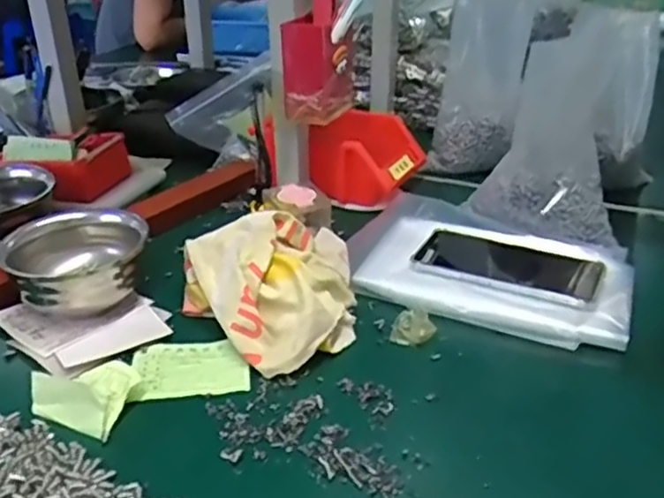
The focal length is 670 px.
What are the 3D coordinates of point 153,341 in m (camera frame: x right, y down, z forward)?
(-0.149, 0.077, 0.560)

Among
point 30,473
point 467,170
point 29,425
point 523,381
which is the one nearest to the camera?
point 30,473

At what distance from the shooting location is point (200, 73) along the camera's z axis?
107.9cm

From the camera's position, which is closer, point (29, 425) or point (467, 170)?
point (29, 425)

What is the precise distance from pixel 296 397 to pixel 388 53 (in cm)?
57.5

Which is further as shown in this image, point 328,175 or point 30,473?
point 328,175

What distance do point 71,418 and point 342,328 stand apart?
21.8 cm

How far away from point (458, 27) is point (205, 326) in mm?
516

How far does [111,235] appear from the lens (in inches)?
24.70

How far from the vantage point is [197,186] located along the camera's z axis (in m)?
0.820

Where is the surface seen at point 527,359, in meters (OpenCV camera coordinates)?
(0.158, 0.089, 0.543)

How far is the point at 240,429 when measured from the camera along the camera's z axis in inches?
18.66

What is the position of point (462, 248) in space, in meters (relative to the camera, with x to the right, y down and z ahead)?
(0.134, 0.000, 0.693)

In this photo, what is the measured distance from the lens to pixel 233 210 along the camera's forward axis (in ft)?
2.552

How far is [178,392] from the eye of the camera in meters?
0.514

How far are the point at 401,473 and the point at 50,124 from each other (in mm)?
651

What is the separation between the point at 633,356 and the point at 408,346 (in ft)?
0.595

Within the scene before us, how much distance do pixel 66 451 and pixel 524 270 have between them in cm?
45.7

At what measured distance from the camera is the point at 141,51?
1.504 m

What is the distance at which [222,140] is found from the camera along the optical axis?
2.752ft

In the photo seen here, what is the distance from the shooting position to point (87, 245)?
62.5cm

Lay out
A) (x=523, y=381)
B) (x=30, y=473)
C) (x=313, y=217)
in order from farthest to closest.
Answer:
1. (x=313, y=217)
2. (x=523, y=381)
3. (x=30, y=473)

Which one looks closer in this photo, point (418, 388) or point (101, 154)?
point (418, 388)
